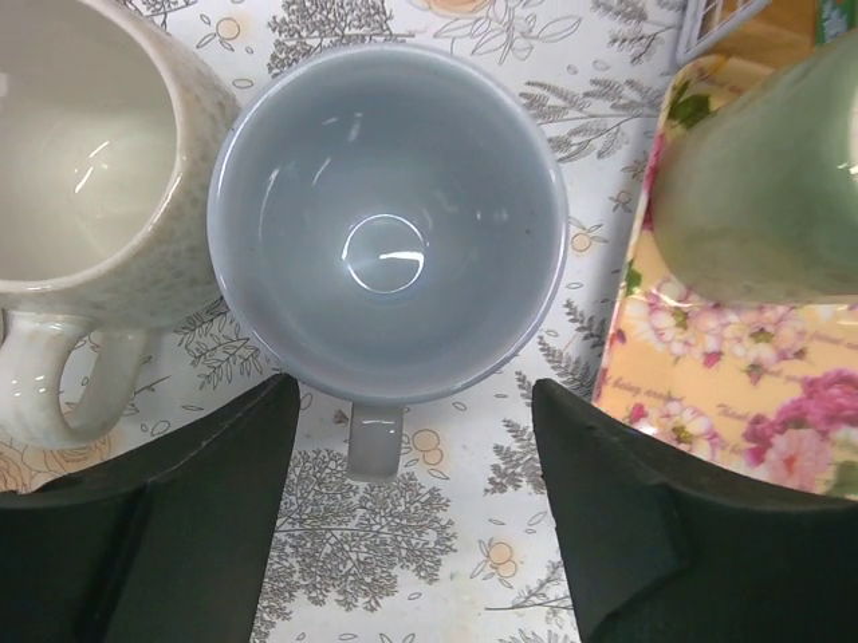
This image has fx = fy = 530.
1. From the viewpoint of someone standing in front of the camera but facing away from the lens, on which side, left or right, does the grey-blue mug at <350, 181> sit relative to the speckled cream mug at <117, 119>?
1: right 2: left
1
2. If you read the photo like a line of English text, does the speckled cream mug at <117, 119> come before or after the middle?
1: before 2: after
1
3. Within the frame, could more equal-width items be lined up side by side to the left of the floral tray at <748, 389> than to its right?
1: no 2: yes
2
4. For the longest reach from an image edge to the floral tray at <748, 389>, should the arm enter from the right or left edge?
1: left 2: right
1
